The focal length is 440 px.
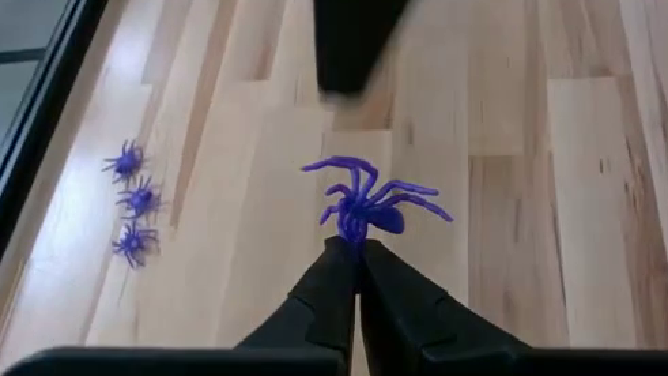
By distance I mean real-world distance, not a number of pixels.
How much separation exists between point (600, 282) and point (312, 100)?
195mm

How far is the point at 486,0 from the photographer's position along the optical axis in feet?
0.970

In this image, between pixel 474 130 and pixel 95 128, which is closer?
pixel 474 130

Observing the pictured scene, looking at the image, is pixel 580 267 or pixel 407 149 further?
pixel 407 149

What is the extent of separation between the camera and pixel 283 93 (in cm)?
30.6

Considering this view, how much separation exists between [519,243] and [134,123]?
27.8 cm

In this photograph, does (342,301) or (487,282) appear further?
(487,282)

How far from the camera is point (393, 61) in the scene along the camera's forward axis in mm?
294

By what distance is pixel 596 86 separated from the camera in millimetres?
252

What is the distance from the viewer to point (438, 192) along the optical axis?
0.249 metres

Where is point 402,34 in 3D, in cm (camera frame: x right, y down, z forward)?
(4.6, -10.4, 30.1)

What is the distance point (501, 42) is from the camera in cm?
27.9

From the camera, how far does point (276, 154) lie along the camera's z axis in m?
0.286

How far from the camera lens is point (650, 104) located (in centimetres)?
24.0

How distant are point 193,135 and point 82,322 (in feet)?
0.461

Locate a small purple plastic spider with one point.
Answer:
[359, 203]

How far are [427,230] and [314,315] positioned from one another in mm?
183

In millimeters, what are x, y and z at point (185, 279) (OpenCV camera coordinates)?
(-90, 56, 265)
